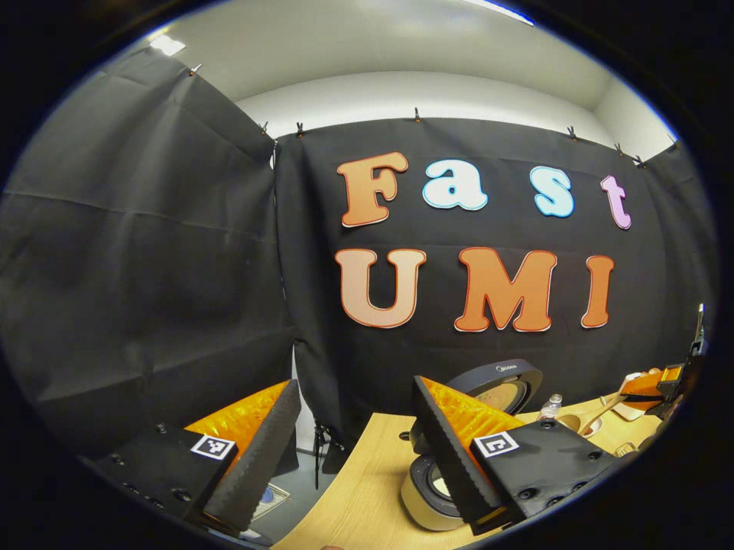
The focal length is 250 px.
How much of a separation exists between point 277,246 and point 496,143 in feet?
3.396

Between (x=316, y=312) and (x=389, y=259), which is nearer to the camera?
(x=389, y=259)

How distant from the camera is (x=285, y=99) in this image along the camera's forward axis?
1019 millimetres

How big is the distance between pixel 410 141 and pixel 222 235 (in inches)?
31.61

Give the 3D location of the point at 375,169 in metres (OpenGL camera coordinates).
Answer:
(0.040, 0.465, -0.874)

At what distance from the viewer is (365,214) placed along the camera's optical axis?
871mm

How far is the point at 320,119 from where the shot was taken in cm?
95.0

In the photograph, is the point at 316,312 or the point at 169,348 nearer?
the point at 169,348

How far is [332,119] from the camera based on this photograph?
939 mm

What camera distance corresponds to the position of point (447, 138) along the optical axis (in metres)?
0.807

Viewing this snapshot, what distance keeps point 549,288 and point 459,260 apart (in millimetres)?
358

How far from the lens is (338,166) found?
0.906 metres

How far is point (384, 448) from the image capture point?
0.561 m

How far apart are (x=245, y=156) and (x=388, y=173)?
56.1 cm

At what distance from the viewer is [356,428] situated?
100.1 cm

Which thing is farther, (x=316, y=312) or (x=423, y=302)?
(x=316, y=312)

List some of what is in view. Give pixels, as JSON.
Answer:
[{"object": "wooden table", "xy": [365, 489]}, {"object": "bright ceiling light", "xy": [167, 44]}]

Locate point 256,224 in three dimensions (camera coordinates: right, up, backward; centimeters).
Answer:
(-40.3, 21.1, -81.6)
